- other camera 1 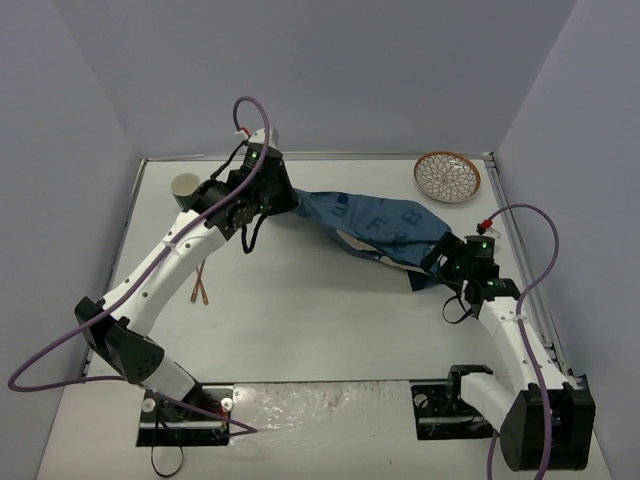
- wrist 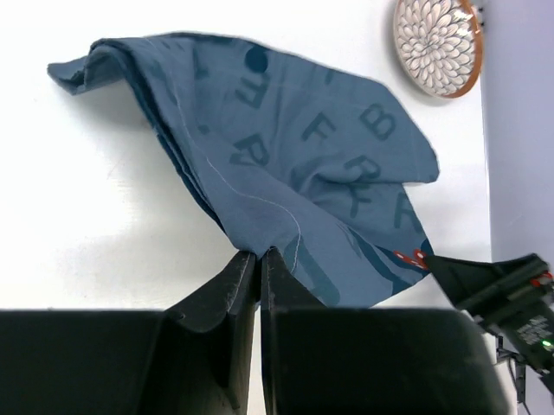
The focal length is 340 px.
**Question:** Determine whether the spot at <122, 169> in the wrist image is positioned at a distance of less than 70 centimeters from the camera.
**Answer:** Yep.

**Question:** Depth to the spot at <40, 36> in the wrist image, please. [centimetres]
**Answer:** 35.8 centimeters.

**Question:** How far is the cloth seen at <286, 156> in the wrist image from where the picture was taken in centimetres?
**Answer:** 46.7 centimeters.

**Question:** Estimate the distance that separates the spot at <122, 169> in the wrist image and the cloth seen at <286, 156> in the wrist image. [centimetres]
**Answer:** 20.9 centimeters.

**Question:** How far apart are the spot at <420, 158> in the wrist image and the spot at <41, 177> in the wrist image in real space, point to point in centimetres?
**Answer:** 53.0 centimeters.

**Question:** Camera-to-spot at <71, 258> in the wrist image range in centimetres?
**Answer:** 36.8 centimeters.

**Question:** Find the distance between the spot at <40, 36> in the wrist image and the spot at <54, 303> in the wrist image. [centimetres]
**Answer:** 28.8 centimeters.

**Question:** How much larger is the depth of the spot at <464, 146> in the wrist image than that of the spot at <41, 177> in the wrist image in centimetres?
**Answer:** 26.8 centimeters.

